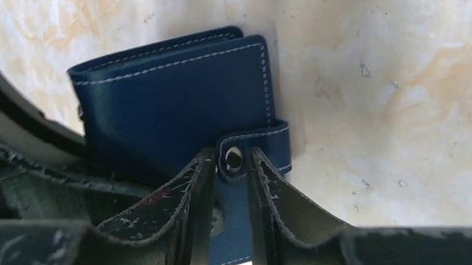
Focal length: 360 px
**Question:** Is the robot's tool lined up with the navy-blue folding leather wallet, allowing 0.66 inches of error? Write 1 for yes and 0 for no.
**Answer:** 0

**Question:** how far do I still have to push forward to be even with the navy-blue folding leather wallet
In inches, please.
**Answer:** roughly 0.3 inches

